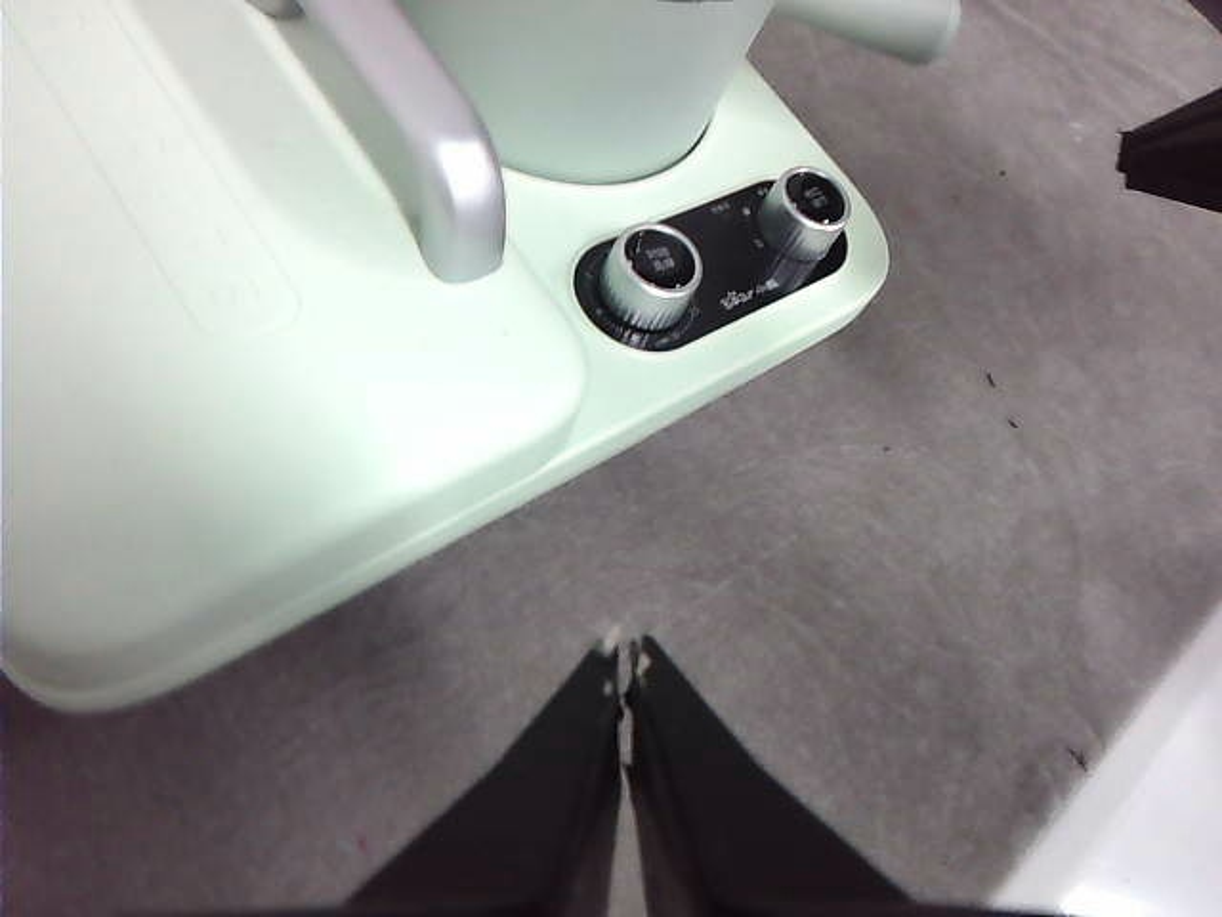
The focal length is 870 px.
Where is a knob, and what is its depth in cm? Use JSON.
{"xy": [652, 268], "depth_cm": 29.7}
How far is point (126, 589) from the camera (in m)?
0.19
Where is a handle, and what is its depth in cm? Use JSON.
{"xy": [443, 180], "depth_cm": 22.8}
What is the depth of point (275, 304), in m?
0.23
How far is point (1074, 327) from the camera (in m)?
0.48
